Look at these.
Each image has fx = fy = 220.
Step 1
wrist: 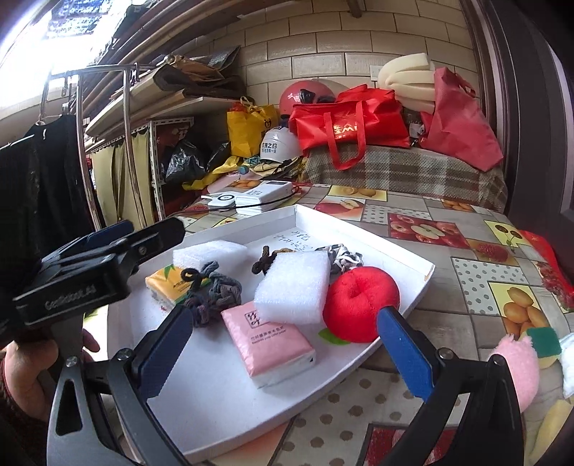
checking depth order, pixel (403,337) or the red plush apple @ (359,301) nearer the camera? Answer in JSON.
{"result": "pixel (403,337)"}

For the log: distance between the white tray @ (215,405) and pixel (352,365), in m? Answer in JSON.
{"result_m": 0.102}

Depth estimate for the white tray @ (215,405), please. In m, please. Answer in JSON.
{"result_m": 0.123}

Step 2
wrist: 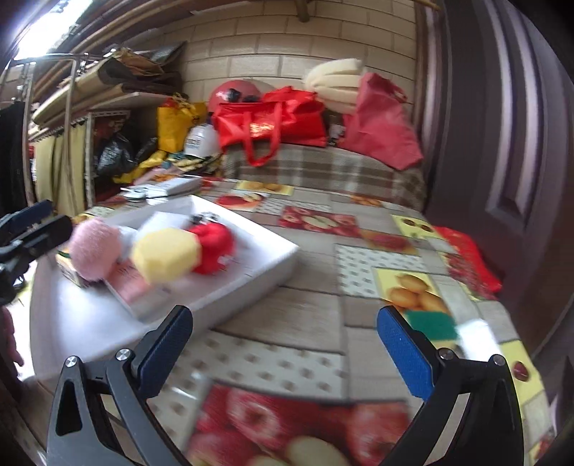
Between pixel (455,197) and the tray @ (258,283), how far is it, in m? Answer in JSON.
{"result_m": 0.789}

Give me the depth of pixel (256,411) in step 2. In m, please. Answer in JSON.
{"result_m": 0.122}

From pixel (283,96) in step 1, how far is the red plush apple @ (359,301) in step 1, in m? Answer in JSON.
{"result_m": 0.919}

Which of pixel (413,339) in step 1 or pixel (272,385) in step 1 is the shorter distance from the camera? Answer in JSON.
{"result": "pixel (413,339) in step 1"}

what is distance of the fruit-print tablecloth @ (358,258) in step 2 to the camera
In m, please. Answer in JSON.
{"result_m": 0.326}

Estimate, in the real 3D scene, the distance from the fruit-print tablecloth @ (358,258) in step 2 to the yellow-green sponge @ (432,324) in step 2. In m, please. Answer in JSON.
{"result_m": 0.167}

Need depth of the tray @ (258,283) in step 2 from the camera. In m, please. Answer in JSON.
{"result_m": 0.214}

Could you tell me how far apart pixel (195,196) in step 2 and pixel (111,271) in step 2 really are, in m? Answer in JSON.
{"result_m": 0.225}

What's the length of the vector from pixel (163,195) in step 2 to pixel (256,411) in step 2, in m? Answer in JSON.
{"result_m": 0.443}

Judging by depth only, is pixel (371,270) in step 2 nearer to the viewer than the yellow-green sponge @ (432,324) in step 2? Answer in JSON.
{"result": false}

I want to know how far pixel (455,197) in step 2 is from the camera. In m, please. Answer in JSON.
{"result_m": 0.615}

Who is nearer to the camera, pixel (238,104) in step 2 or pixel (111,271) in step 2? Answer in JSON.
{"result": "pixel (111,271) in step 2"}

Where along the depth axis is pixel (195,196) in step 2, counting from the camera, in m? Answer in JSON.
{"result_m": 0.375}

